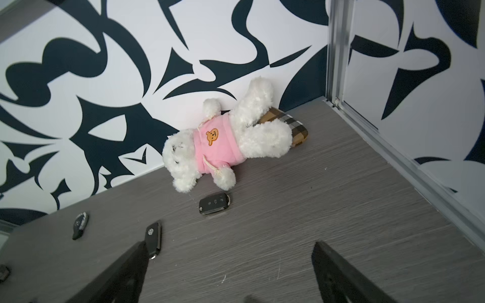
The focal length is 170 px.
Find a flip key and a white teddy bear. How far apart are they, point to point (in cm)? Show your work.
Flip key: pixel (215, 203), depth ~ 37.0 cm
White teddy bear: pixel (223, 147), depth ~ 38.1 cm
Offset in the image plane ~ 11.5 cm
Depth offset = 38.1 - 37.0 = 1.1 cm
Straight-line distance = sqrt(offset in the image plane**2 + depth offset**2) = sqrt(11.5**2 + 1.1**2) = 11.6 cm
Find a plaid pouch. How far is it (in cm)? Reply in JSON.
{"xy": [300, 133], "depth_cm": 38.8}
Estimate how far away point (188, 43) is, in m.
0.380
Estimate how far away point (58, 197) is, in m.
0.600
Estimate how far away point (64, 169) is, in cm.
53.3
